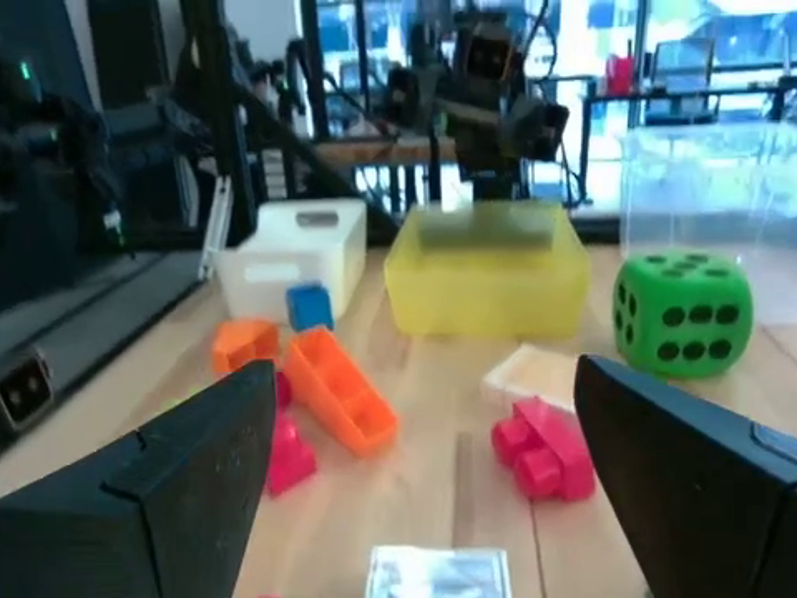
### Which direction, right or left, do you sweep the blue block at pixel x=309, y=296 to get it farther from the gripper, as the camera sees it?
left

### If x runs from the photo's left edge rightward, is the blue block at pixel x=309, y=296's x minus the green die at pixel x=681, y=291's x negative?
yes

